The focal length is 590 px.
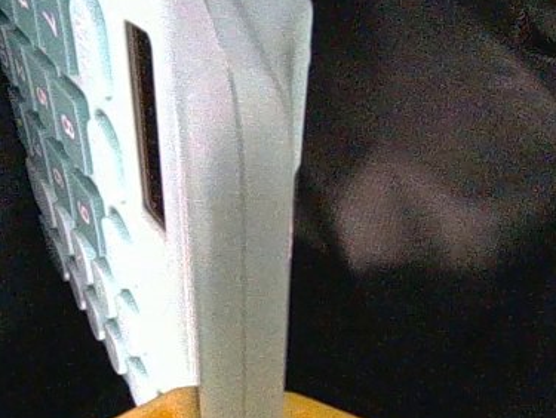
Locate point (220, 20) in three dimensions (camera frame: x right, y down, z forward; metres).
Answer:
(-0.006, -0.020, 0.062)

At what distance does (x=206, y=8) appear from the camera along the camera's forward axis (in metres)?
0.06

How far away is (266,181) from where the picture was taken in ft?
0.19

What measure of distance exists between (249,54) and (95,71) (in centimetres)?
4.4

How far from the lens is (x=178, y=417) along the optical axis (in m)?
0.08

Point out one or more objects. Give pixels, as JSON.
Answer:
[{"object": "calculator", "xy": [190, 140]}]

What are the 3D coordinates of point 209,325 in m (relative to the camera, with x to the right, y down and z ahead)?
(-0.007, 0.012, 0.061)

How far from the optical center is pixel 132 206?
9.8cm

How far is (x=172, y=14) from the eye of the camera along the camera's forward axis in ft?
0.21

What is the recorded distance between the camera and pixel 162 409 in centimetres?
8.2

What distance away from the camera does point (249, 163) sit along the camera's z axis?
2.20 inches

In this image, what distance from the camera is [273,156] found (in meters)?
0.06

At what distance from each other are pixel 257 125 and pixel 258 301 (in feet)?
0.06
